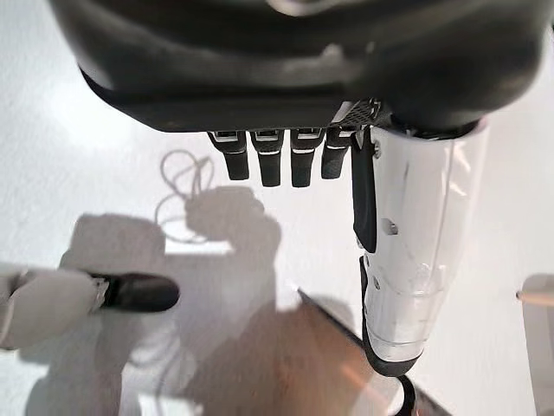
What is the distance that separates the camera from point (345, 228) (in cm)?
68.7

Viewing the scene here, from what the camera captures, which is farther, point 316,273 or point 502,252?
point 502,252

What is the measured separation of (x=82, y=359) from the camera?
48.3 cm

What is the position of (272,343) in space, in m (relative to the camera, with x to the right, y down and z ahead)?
(-0.025, 0.297, 0.593)

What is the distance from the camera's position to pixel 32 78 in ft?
1.738

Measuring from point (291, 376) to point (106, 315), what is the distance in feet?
1.266

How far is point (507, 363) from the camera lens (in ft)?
2.731

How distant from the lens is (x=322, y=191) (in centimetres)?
68.6

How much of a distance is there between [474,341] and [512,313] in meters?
0.186

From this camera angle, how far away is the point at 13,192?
19.35 inches

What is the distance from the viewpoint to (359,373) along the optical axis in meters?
0.645

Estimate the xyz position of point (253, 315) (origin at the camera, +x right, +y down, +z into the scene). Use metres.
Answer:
(-0.065, 0.235, 0.590)

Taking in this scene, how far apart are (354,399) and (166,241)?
544mm

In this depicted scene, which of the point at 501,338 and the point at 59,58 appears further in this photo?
the point at 501,338

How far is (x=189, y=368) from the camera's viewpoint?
0.536 meters

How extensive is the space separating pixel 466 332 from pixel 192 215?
821 millimetres
